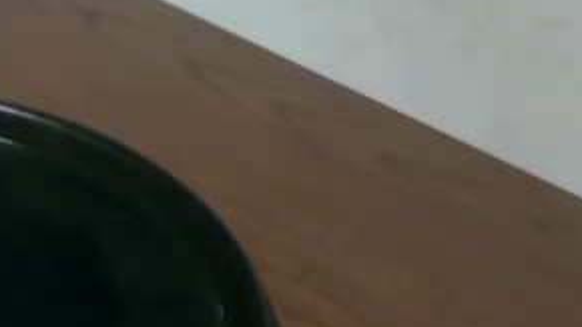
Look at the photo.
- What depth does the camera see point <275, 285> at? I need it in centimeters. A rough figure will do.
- I'd say 38 cm.
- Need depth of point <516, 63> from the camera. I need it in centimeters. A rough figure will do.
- Maybe 58 cm.
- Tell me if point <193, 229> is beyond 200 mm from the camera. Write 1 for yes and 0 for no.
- 1
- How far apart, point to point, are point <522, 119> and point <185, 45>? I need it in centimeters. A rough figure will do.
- They're about 33 cm apart.
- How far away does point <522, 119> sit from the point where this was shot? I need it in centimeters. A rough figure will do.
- 60 cm, roughly.
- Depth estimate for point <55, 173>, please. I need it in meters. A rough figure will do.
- I'd estimate 0.40 m.
